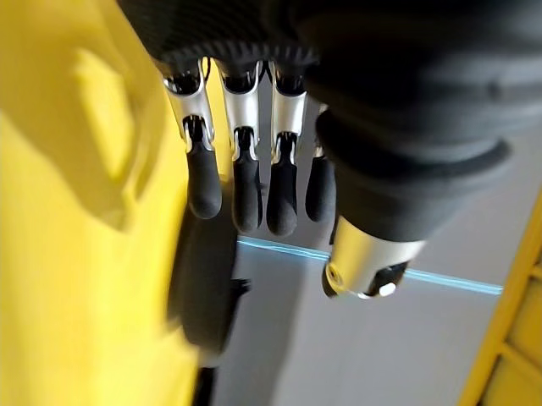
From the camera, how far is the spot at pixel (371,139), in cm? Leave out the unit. 6.6
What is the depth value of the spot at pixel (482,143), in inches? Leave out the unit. 2.5
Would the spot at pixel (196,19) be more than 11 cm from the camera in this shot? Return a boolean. False
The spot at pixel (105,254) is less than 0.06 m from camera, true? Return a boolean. False
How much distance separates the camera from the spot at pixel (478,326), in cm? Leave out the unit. 87.0
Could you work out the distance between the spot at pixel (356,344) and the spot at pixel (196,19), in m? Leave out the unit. 0.975
